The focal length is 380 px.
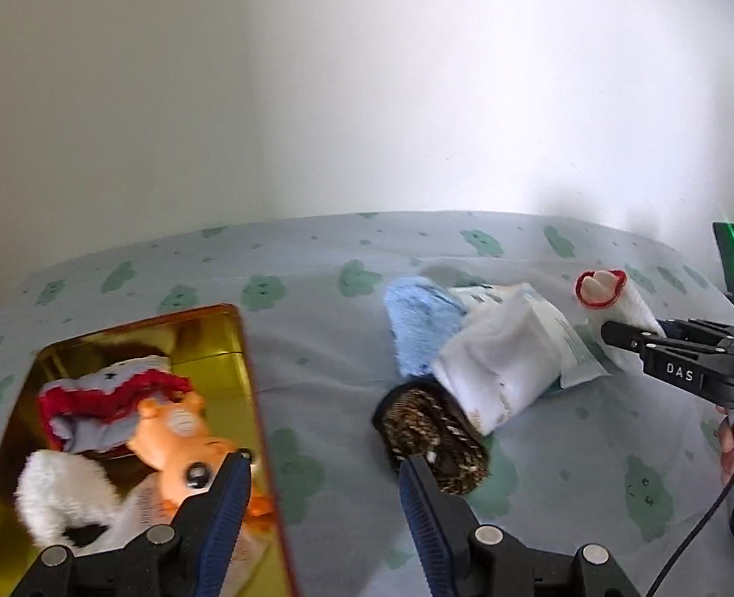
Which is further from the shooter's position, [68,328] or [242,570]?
[68,328]

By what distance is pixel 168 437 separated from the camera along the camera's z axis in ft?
0.55

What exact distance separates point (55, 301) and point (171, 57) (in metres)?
0.35

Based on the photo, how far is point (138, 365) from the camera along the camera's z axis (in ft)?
0.77

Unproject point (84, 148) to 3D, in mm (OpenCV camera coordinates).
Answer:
(-379, -233, 388)

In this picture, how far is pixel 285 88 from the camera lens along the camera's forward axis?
0.41 meters

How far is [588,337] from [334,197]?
1.157ft

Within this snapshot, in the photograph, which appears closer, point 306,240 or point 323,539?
point 323,539

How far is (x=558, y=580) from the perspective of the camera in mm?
57

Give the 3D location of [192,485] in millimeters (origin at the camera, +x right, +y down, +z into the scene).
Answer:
(-80, 85, 144)

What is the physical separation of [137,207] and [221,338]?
32.3 centimetres

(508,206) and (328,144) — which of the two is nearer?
(328,144)

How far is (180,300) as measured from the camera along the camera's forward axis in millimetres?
361

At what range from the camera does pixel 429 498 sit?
8.5 centimetres

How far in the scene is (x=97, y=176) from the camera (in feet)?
1.36

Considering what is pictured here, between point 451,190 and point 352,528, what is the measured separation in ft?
1.47

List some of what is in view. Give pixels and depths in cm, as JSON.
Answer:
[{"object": "orange plush toy", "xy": [184, 435], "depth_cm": 17.4}, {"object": "red-and-white cloth", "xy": [111, 398], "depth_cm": 20.4}, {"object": "white fluffy toy", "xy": [55, 496], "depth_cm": 12.5}]

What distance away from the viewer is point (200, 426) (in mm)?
187
